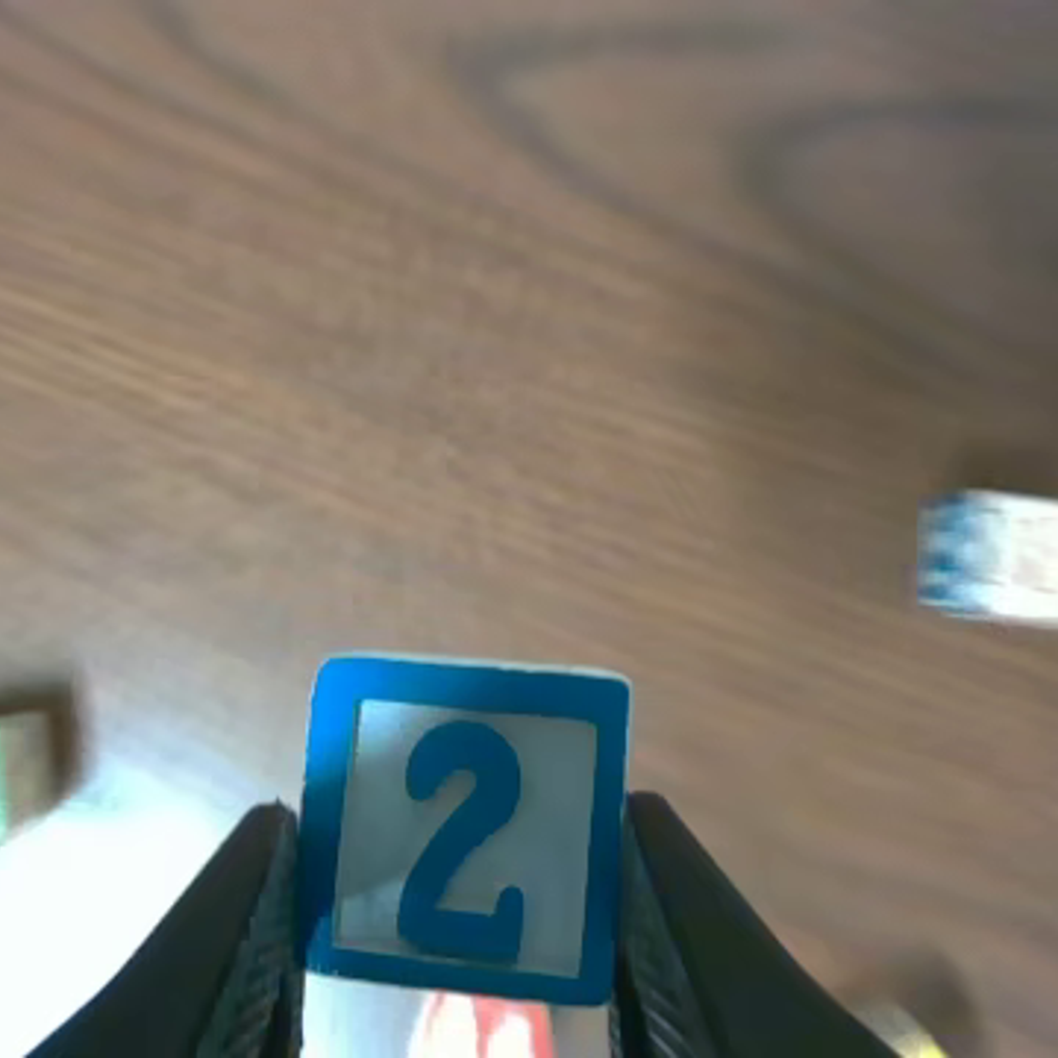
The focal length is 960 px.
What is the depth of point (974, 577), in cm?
24.4
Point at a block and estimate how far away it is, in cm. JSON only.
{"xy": [462, 765], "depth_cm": 8.4}
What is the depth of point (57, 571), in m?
0.283
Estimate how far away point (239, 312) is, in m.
0.288
